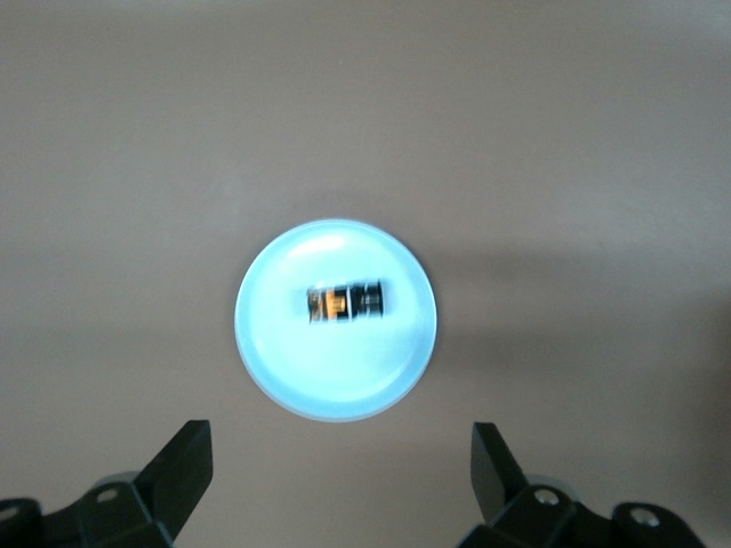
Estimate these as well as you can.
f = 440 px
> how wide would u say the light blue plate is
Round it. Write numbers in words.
nineteen centimetres
